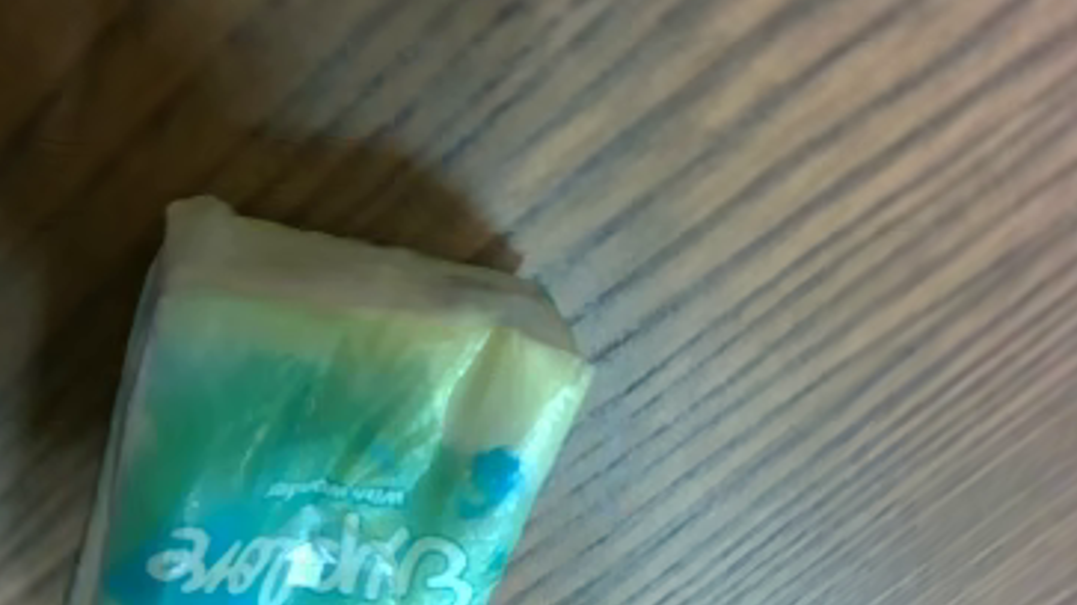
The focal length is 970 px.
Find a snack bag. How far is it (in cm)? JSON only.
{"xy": [354, 387], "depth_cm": 10.3}
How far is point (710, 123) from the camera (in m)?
0.13
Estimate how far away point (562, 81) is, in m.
0.12
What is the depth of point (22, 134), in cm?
10.6
